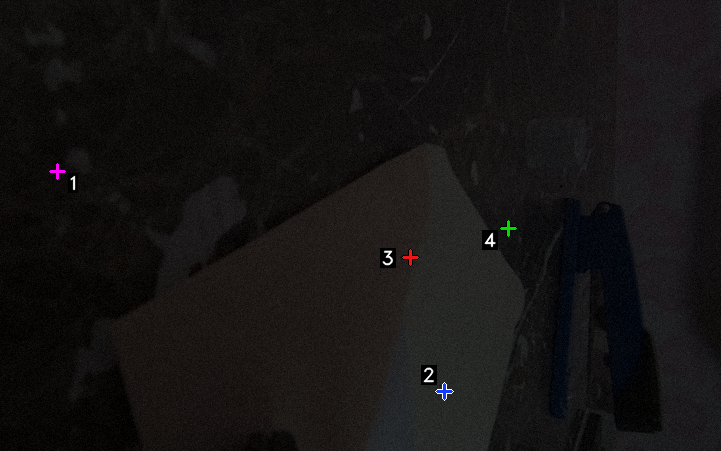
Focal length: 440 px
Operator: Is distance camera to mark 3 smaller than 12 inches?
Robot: Yes
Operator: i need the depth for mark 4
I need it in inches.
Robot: Its depth is about 9.9 inches.
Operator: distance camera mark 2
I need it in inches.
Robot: Estimated at 7.1 inches.
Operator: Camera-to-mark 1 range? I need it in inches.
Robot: I'd estimate 2.2 inches.
